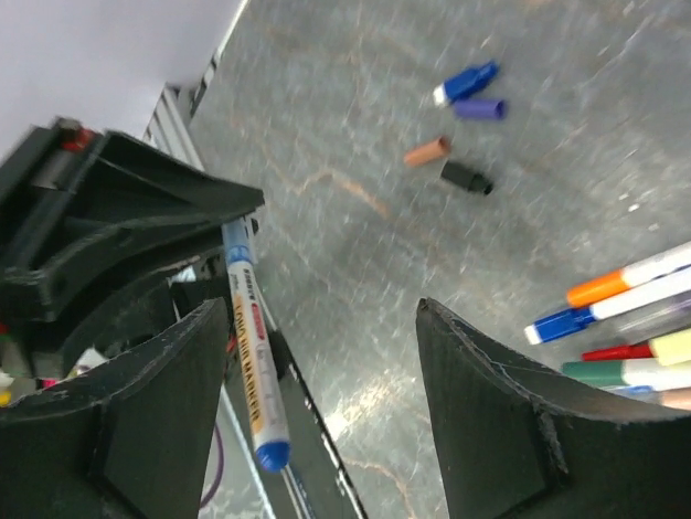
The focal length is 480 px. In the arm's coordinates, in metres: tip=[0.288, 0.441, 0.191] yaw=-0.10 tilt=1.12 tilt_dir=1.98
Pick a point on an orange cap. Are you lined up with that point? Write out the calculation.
Orange cap: at (606, 286)
Going straight down, the gripper lands at: (543, 287)
Gap right in the picture: about 0.036 m
Gap up in the picture: about 0.003 m
Picture right, in the arm's axes = (cos(yaw), sin(yaw)) = (cos(-0.10), sin(-0.10)) = (0.995, -0.100)
Picture up, in the arm's axes = (-sin(yaw), cos(yaw)) = (0.100, 0.995)
Move = gap right * picture right + gap up * picture up = 0.036 * (0.995, -0.100) + 0.003 * (0.100, 0.995) = (0.036, -0.001) m
Target = tip + move = (0.288, 0.441) + (0.036, -0.001) = (0.324, 0.440) m
Distance to move = sqrt(0.036^2 + (-0.001)^2) = 0.036 m
Lined up (within 0.02 m)? 0.036 >= 0.02, so no
